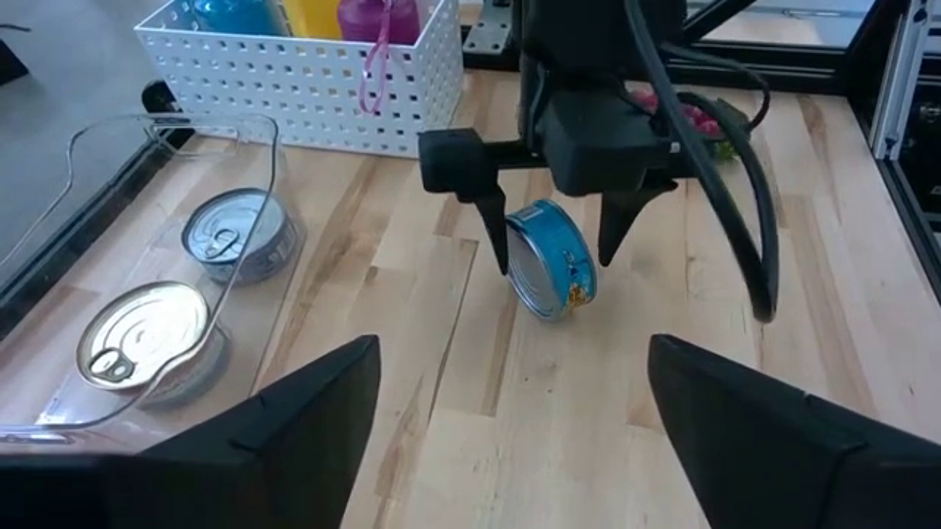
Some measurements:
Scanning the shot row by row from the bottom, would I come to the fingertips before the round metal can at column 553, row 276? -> yes
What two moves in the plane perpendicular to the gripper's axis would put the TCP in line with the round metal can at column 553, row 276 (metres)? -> right: 0.04 m; down: 0.06 m
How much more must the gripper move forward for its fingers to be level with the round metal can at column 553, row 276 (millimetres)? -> 199 mm
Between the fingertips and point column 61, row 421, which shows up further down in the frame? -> point column 61, row 421
